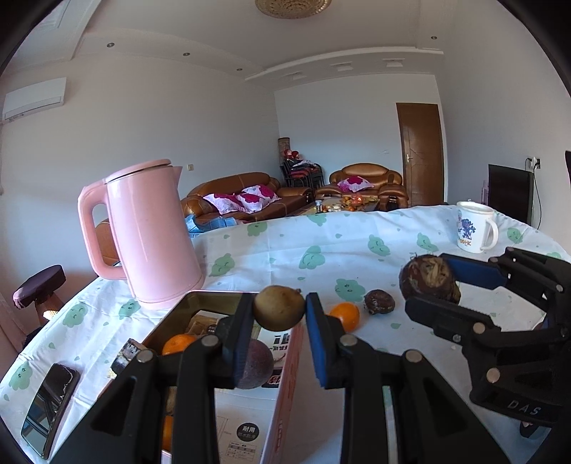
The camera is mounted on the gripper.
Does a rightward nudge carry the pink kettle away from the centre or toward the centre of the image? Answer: toward the centre
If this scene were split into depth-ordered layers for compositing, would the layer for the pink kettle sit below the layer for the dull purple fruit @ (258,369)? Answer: yes
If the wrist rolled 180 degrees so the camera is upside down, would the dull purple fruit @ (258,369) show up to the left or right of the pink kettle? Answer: left
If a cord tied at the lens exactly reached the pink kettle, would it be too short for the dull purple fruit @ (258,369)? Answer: no
